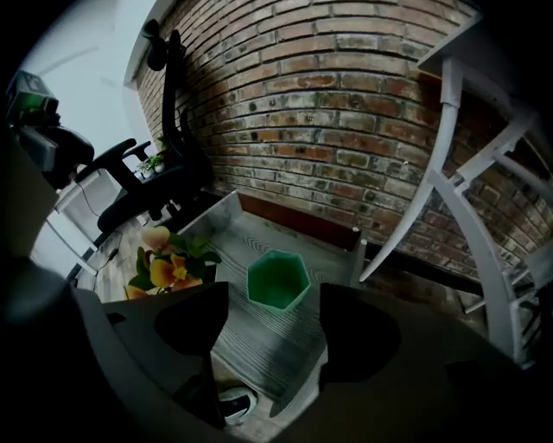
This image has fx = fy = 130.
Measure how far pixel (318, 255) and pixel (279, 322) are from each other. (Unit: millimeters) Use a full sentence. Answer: The direct distance between pixel (318, 255) and pixel (279, 322) works out to 138 mm.
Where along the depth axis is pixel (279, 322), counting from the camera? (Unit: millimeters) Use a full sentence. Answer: Pixel (279, 322) lies at roughly 170 mm from the camera.
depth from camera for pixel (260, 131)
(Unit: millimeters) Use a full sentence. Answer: Relative to the camera, pixel (260, 131) sits at a depth of 464 mm.
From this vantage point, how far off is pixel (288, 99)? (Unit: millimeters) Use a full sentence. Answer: The z-distance from the camera to pixel (288, 99) is 337 mm.
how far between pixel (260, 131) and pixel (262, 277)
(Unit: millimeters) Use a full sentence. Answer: Between pixel (260, 131) and pixel (262, 277), the distance is 521 mm.
